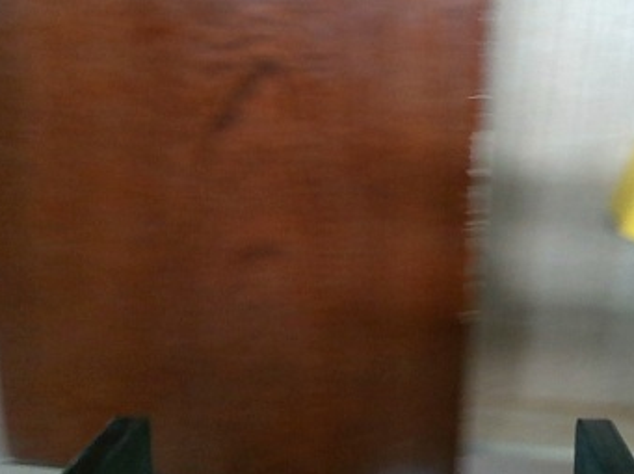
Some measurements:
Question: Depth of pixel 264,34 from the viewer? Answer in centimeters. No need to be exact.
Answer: 32 cm

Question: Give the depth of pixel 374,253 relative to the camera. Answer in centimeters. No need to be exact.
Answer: 35 cm

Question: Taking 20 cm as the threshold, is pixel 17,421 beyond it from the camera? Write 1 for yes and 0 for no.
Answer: 1

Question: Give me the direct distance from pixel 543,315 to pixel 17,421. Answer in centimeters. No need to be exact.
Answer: 30 cm

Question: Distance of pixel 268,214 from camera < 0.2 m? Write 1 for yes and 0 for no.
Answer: 0

